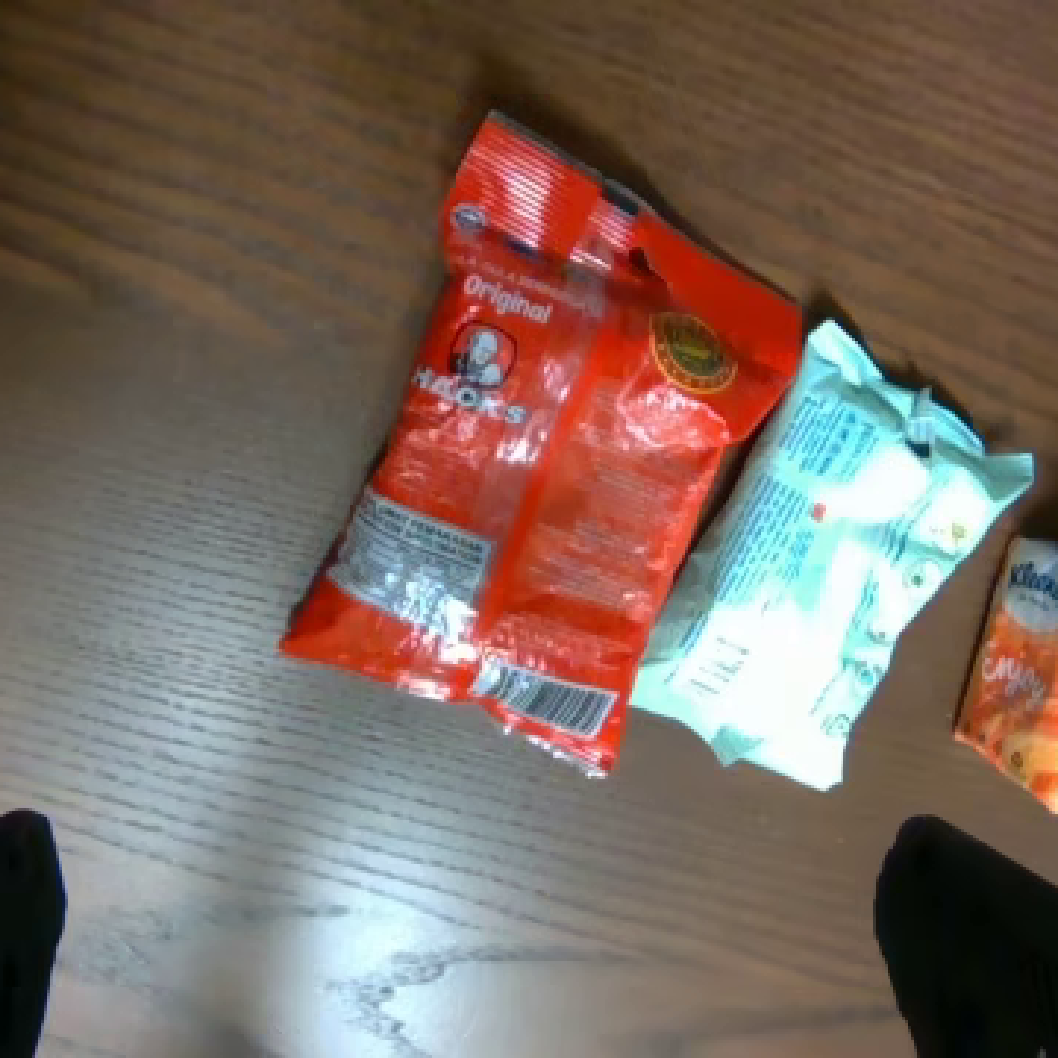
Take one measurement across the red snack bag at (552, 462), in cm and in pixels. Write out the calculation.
Physical size ≈ 15.0 cm
Endpoints: (462, 698), (649, 210)
Apparent size = √((649 − 462)² + (698 − 210)²) = 523 px
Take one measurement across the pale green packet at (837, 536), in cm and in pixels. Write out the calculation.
Physical size ≈ 12.6 cm
Endpoints: (708, 738), (927, 397)
Apparent size = √((927 − 708)² + (738 − 397)²) = 405 px
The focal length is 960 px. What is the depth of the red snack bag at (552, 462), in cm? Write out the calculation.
Distance = focal length × physical size ÷ apparent size = 960 × 15.0 ÷ 523 = 27.5 cm
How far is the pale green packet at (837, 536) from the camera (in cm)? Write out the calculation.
Distance = focal length × physical size ÷ apparent size = 960 × 12.6 ÷ 405 = 29.9 cm
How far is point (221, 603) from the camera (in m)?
0.30
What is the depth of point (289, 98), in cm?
27.1
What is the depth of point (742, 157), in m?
0.28
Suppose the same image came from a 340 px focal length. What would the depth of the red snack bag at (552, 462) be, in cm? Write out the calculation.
Distance = focal length × physical size ÷ apparent size = 340 × 15.0 ÷ 523 = 9.8 cm
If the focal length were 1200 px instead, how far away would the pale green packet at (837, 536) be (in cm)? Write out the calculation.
Distance = focal length × physical size ÷ apparent size = 1200 × 12.6 ÷ 405 = 37.3 cm
